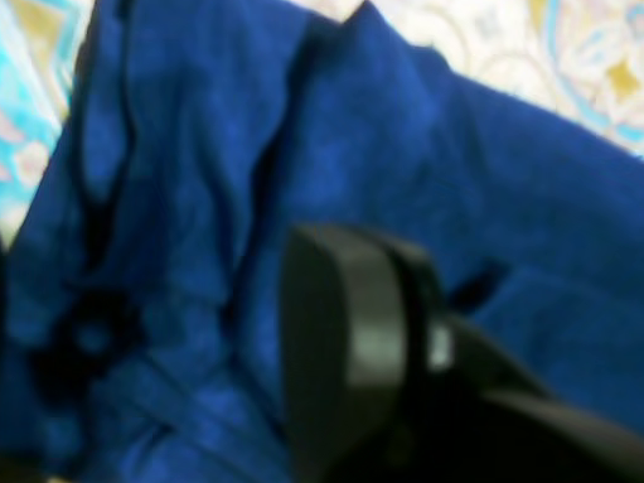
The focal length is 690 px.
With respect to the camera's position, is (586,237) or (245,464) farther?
(586,237)

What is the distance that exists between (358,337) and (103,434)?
135mm

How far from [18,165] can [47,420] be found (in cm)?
7.7

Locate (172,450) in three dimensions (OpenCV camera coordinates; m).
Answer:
(-0.045, 0.064, 0.200)

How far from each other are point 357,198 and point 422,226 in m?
0.026

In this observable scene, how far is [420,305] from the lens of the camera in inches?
3.43

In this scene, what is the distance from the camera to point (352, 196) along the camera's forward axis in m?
0.208

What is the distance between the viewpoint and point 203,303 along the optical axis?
202 mm

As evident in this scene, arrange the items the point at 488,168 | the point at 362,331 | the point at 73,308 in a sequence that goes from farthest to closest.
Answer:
the point at 488,168
the point at 73,308
the point at 362,331

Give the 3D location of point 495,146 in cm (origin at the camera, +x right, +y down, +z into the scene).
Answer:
(5.7, -3.1, 26.0)

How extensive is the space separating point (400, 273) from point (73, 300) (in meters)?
0.130

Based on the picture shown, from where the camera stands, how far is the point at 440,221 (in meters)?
0.227

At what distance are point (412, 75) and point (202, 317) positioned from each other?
9.4cm

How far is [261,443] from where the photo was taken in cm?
20.9

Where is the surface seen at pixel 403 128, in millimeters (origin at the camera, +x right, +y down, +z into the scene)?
(22, -32, 211)

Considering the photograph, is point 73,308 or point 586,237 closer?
point 73,308

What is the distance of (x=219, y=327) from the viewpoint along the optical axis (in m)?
0.205

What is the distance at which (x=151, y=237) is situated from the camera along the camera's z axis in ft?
0.650

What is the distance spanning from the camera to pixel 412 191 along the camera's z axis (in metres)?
0.215

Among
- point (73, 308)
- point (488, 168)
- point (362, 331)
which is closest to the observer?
point (362, 331)

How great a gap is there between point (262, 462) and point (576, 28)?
0.655 feet

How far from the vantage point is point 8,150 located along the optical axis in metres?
0.194

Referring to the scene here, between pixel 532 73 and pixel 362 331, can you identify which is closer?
pixel 362 331
